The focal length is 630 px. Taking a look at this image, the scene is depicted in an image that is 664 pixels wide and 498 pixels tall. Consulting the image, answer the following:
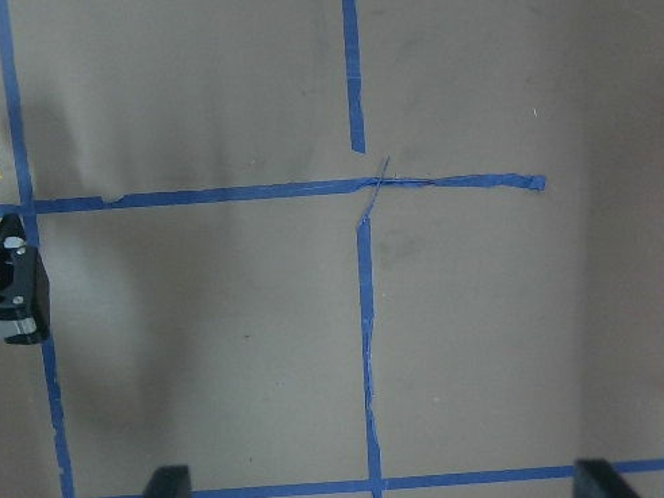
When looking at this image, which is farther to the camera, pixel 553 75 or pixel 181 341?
pixel 181 341

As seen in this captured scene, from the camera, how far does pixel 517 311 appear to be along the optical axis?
0.472m

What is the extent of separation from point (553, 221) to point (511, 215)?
0.103ft

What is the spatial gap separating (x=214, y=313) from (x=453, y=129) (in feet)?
0.726

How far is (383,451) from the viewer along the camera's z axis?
489 millimetres

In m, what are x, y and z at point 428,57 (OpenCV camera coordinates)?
(0.067, -0.135, 0.442)

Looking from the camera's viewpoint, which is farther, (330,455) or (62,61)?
(330,455)

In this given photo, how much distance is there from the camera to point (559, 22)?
1.442 ft

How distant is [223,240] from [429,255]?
0.152 metres

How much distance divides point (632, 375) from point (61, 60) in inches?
18.90

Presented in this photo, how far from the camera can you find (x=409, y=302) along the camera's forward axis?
470 mm

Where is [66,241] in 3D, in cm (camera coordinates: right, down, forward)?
(-19.5, -0.5, 46.1)

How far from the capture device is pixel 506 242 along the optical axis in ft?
1.522

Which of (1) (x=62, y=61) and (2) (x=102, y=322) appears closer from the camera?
(1) (x=62, y=61)

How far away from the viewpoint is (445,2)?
0.436 meters

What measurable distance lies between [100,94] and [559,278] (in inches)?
14.12

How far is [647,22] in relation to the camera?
1.444 ft

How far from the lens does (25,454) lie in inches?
19.18

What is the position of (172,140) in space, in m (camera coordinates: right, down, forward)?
(-0.114, -0.078, 0.450)

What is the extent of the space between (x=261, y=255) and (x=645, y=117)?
29.4 cm

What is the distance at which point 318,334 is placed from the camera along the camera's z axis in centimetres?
47.4
